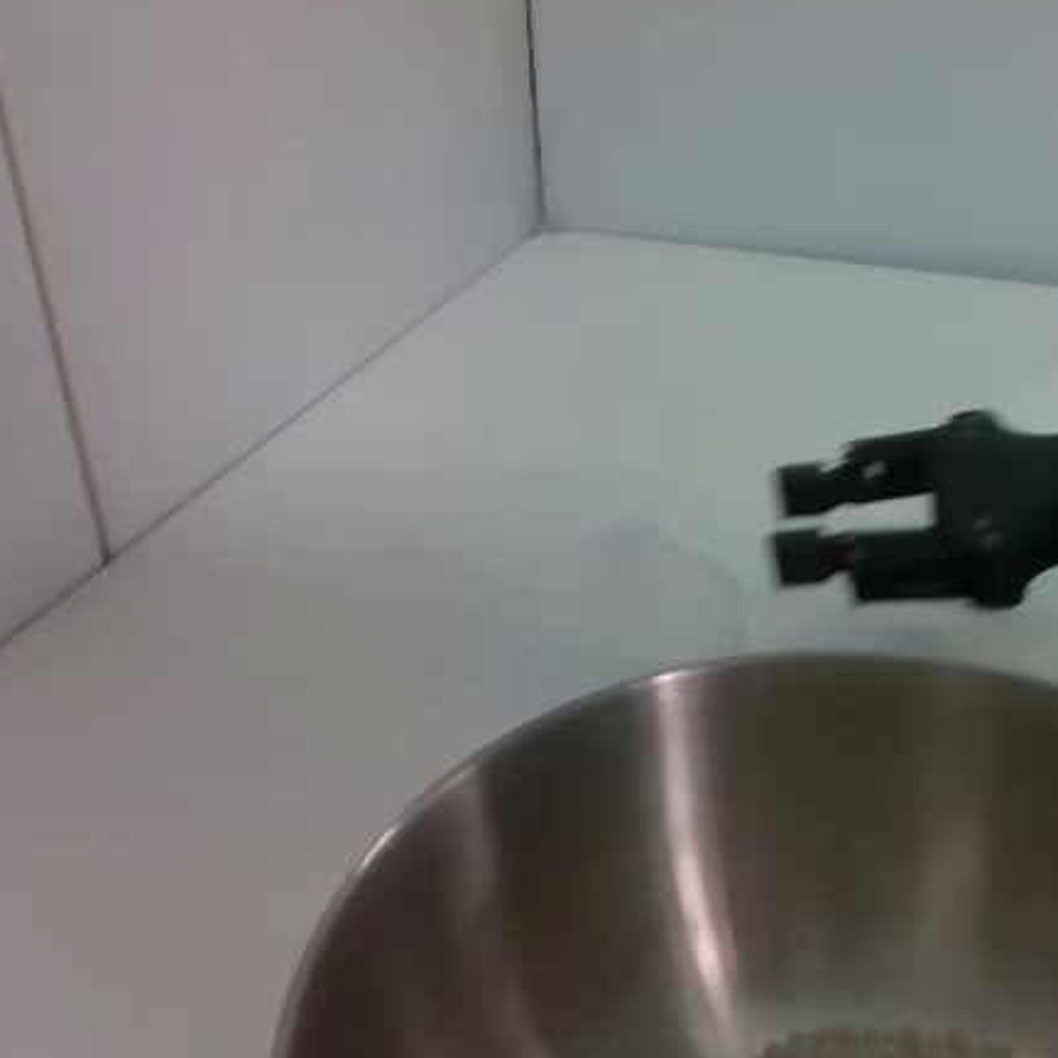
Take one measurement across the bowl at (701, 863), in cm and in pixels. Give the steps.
Real span ≈ 9.2 cm
Edge pixels: (892, 660), (892, 1024)
Span in pixels = 1024 - 660 = 364 px
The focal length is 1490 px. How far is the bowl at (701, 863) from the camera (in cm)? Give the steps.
Distance from the camera = focal length * real span / span in pixels = 1490 * 9.2 / 364 = 37.7 cm
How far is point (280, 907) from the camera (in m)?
0.421
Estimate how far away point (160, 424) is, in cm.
58.6
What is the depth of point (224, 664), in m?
0.518
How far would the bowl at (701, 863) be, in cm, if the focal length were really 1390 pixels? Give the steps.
Distance from the camera = focal length * real span / span in pixels = 1390 * 9.2 / 364 = 35.1 cm
